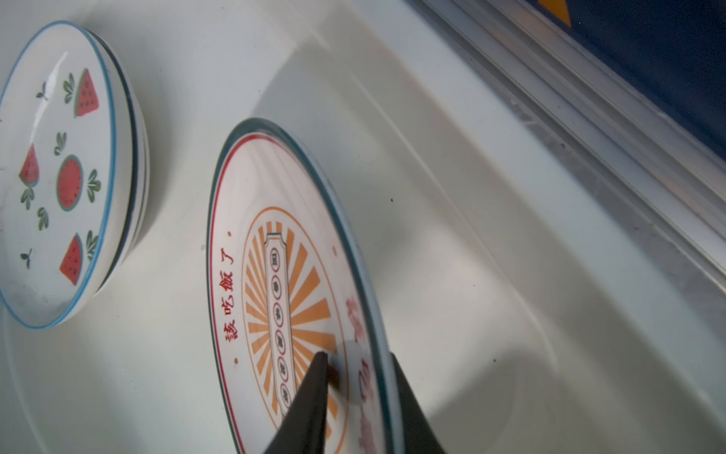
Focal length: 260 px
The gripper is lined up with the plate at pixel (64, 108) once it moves 9 inches to the left and 3 inches up.
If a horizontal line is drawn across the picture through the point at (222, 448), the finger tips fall above it.
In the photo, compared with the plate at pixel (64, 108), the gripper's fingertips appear lower.
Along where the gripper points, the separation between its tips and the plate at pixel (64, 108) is 6 inches.
